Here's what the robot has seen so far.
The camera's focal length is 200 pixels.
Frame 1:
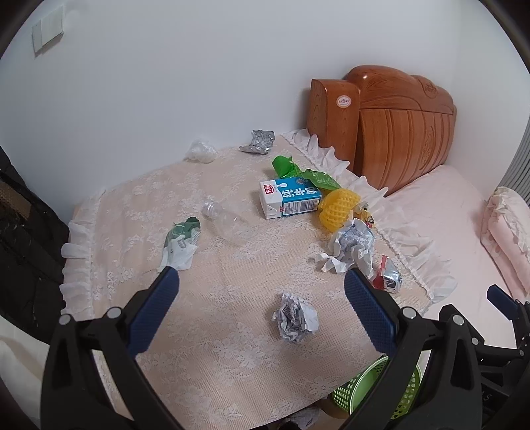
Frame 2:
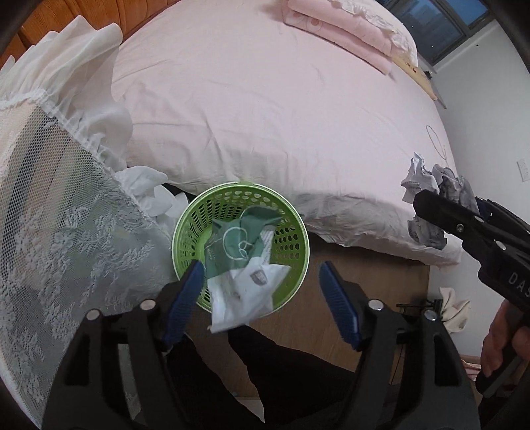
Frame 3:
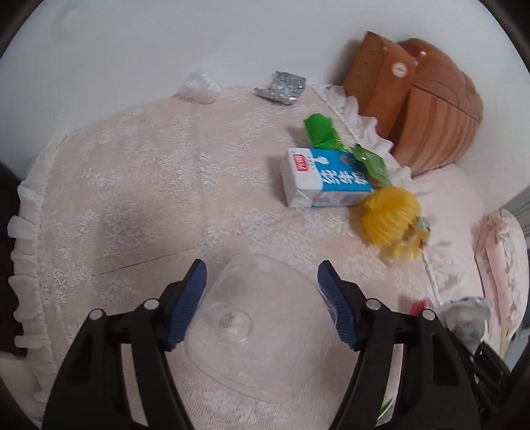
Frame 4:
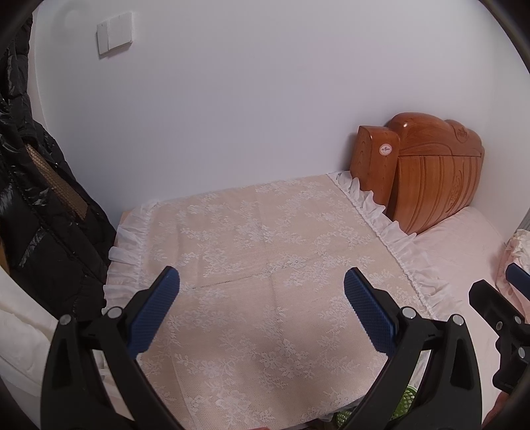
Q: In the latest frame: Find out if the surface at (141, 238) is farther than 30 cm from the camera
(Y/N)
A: Y
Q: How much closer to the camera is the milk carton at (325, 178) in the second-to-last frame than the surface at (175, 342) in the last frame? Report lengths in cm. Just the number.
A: 5.8
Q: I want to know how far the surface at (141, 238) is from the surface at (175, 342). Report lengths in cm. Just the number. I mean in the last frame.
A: 28.1
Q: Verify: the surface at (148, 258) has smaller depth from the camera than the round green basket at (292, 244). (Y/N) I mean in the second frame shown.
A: Y
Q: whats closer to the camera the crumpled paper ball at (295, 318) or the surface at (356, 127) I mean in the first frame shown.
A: crumpled paper ball at (295, 318)
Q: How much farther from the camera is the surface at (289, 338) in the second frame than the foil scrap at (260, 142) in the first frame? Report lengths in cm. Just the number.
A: 34.6
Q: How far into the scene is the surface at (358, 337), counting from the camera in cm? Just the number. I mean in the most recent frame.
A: 27.6
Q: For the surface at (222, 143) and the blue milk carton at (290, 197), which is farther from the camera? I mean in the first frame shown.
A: surface at (222, 143)
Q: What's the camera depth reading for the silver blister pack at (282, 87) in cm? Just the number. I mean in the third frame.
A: 35.6
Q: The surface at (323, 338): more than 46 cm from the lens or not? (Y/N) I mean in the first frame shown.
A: N
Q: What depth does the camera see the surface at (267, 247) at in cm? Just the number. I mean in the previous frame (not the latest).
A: 22.2
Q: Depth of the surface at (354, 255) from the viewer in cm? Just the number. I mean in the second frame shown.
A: 105.7
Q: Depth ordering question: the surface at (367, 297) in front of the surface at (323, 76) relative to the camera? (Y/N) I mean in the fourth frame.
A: Y
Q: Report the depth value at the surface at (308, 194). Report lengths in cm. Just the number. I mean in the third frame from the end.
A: 47.8
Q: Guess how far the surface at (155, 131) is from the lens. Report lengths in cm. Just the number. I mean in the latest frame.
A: 42.8
